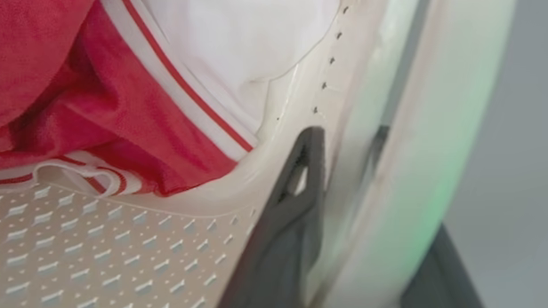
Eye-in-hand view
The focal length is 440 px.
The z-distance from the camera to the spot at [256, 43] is 22.8 cm.
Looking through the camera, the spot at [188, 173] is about 23.4 cm away.
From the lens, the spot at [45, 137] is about 22.5 cm away.
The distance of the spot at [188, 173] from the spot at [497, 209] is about 16.4 cm.
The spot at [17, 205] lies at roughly 22.7 cm from the camera.
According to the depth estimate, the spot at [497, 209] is 22.5 cm from the camera.
